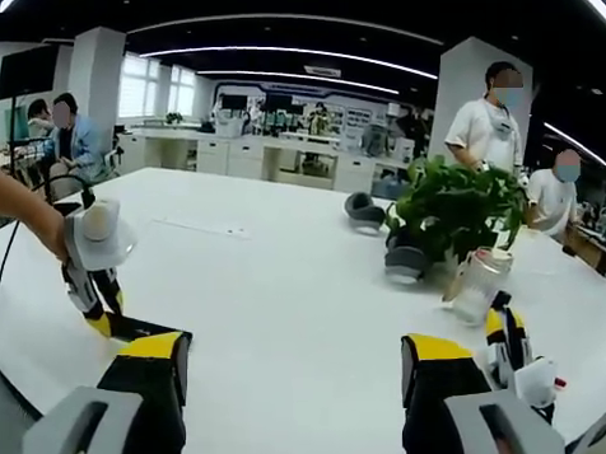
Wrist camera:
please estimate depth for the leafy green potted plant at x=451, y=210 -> approx. 0.52 m
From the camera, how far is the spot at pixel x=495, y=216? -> approx. 0.53 m
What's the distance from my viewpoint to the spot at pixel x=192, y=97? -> approx. 4.33 m
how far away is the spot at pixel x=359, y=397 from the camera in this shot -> approx. 0.28 m
